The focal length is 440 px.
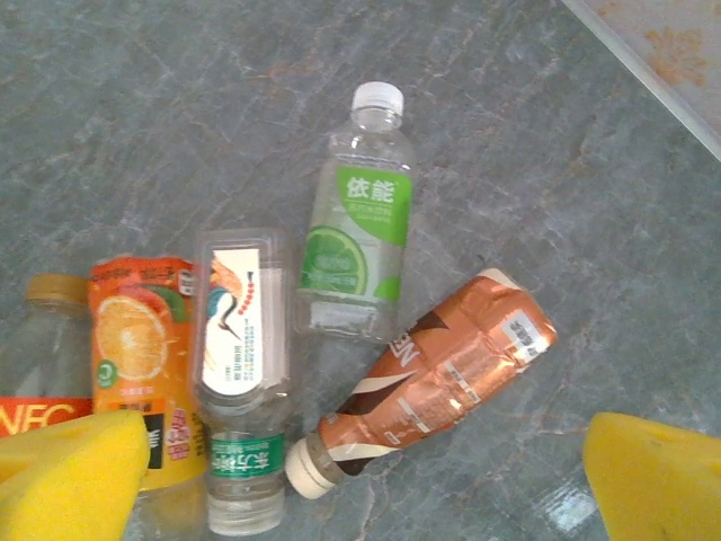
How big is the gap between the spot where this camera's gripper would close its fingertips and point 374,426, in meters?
0.148

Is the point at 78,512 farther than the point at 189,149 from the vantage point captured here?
No

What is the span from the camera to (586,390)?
10.69 inches

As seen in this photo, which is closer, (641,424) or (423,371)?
(641,424)

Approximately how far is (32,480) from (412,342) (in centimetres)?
18.8

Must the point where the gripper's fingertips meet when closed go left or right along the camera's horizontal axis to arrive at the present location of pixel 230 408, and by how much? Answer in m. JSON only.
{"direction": "left", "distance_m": 0.070}

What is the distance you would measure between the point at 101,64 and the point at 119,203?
4.68 inches

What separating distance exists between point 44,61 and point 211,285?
0.870ft

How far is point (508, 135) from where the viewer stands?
0.309 m

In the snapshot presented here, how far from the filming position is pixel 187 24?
0.345m

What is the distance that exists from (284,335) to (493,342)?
10.9cm

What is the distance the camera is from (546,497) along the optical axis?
0.260 meters

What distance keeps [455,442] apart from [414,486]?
0.120 ft

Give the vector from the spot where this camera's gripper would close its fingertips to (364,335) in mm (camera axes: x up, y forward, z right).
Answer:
(-1, 140, -1)

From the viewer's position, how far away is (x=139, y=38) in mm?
345

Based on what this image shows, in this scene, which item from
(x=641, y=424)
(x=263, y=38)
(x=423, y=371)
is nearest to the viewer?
(x=641, y=424)

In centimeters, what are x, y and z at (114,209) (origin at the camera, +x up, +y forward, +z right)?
(4.2, 31.6, -18.1)

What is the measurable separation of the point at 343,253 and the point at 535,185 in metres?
0.150

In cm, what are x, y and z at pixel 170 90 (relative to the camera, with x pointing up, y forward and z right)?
(13.4, 33.3, -14.8)

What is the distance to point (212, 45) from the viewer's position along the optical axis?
0.339m

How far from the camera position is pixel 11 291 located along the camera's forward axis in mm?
308

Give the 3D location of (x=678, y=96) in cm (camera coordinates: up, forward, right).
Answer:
(14.1, 36.0, 25.9)

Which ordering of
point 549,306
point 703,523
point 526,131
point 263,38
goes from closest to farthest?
1. point 703,523
2. point 549,306
3. point 526,131
4. point 263,38

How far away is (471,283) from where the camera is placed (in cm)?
24.2

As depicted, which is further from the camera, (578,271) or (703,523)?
(578,271)

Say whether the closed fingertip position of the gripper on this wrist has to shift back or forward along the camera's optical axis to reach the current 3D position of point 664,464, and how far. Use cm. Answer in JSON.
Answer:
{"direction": "back", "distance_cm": 2.2}

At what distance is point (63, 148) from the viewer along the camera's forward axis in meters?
0.329
